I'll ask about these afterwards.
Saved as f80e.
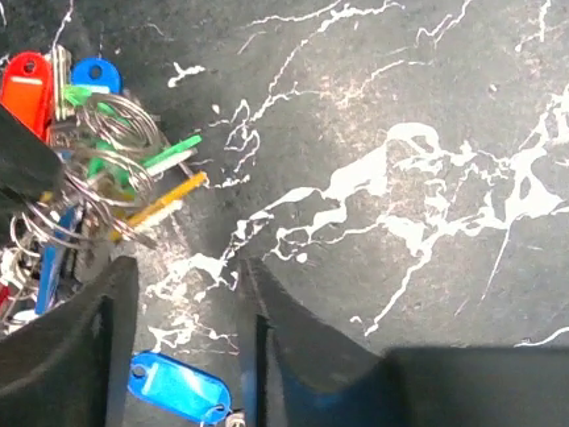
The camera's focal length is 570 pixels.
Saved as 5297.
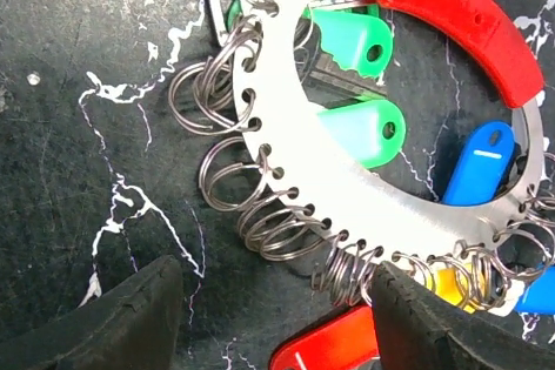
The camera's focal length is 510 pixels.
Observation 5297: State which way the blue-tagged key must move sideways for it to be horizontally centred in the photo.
Left.
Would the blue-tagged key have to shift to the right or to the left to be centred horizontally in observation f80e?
Right.
